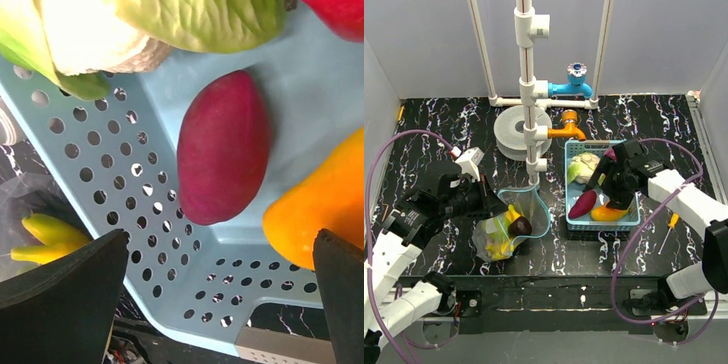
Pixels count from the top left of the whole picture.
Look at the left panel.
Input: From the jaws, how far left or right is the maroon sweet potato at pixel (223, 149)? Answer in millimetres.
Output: right 2 millimetres
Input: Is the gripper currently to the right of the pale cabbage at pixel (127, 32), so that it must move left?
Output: yes
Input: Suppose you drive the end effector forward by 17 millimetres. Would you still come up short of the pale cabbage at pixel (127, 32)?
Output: yes
